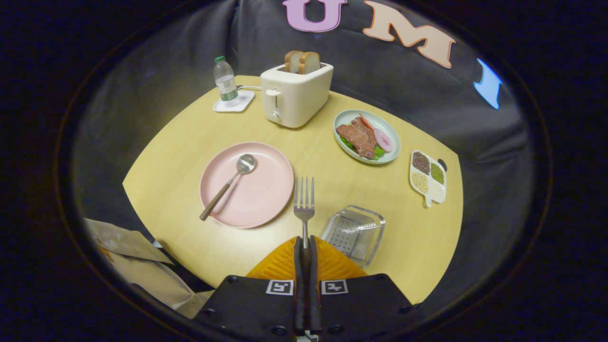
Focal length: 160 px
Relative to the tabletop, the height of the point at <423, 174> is 0.022 meters.
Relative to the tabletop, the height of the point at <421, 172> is 0.021 meters.
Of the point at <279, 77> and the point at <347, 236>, the point at <279, 77> is higher.
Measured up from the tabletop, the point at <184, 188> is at 0.000 meters.
